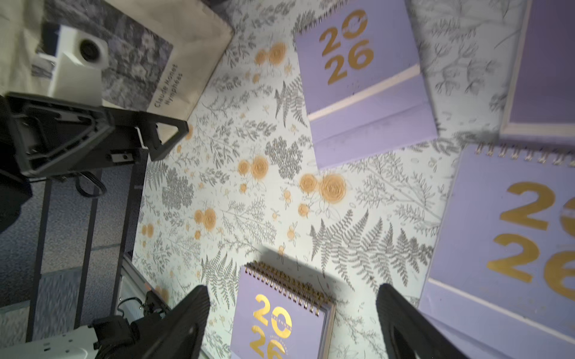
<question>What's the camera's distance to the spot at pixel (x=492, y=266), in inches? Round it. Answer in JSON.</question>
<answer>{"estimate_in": 7}</answer>
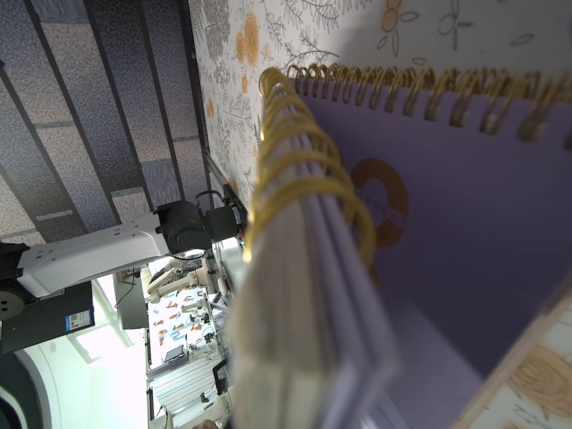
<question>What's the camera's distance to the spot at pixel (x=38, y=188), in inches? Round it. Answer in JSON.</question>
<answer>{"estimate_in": 22}</answer>
